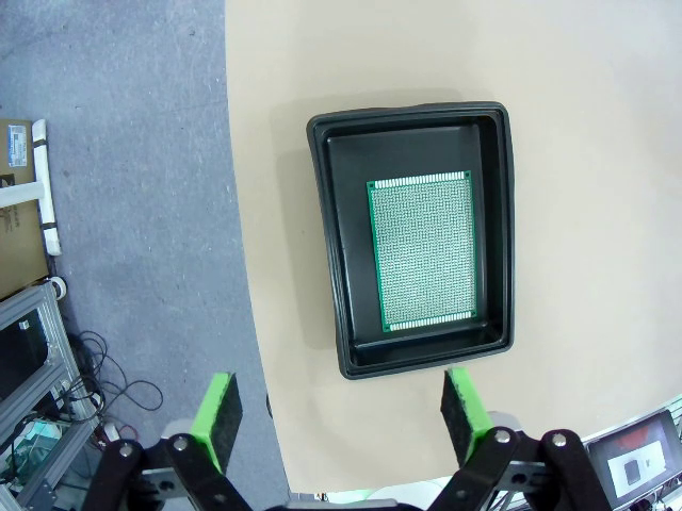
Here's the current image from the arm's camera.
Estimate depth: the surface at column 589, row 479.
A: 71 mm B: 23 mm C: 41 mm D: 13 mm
A

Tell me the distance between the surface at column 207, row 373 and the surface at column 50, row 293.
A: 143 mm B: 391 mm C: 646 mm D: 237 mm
C

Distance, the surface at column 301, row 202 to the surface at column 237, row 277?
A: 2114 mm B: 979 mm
B

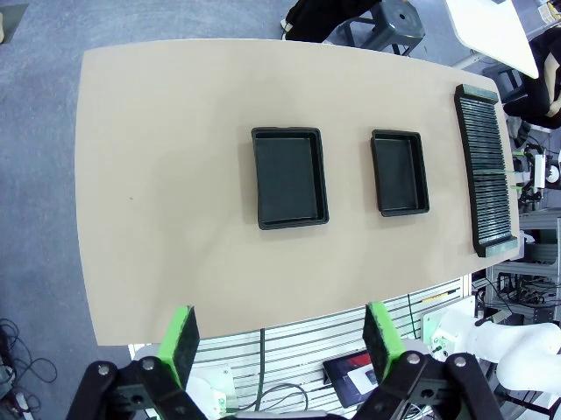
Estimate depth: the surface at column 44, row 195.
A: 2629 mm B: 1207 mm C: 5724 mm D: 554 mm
B

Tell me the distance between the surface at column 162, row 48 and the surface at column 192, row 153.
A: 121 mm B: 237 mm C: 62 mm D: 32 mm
B

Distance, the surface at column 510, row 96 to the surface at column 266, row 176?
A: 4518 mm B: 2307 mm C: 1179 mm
B

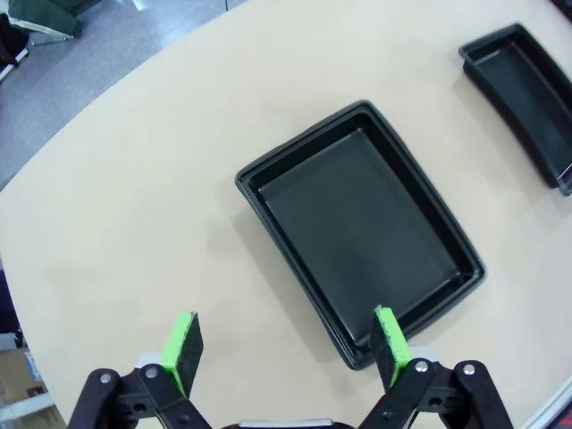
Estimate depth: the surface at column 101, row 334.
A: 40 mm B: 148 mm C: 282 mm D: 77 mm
C

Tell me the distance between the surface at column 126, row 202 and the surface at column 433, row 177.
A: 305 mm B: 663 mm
A

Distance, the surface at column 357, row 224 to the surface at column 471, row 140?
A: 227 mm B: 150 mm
B

